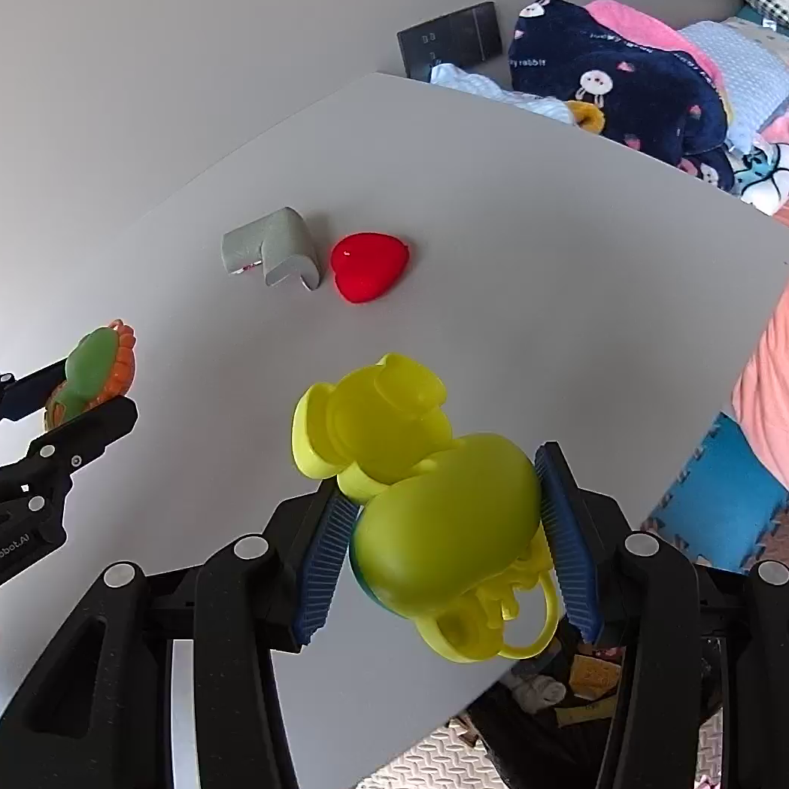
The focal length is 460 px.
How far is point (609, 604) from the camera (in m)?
0.066
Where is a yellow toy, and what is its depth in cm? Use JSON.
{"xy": [418, 477], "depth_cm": 9.8}
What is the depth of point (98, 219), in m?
0.363
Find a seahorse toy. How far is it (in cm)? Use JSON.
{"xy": [95, 365], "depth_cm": 15.6}
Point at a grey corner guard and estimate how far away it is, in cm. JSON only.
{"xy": [271, 248], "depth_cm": 26.7}
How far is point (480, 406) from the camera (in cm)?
21.8
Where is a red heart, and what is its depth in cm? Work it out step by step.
Position in the image: (369, 267)
Edges: (330, 268), (407, 268)
Size in the image = 407 − 330 = 77 px
Physical size ≈ 4.5 cm
Distance = focal length × physical size ÷ size in the image = 460 × 4.5 ÷ 77 = 26.9 cm
